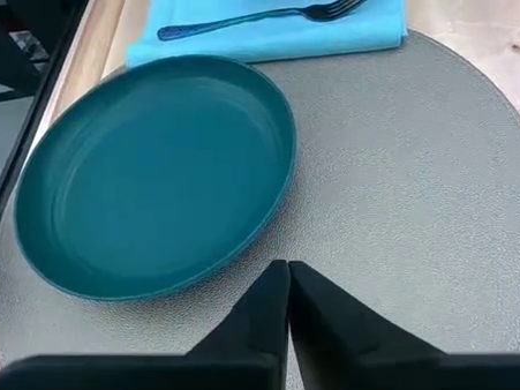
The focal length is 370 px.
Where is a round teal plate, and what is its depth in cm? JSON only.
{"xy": [156, 173], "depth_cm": 27.3}
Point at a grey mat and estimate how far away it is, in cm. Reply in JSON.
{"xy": [432, 219], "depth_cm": 21.7}
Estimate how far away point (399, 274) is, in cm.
20.6
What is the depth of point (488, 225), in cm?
20.8
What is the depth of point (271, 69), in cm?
31.4
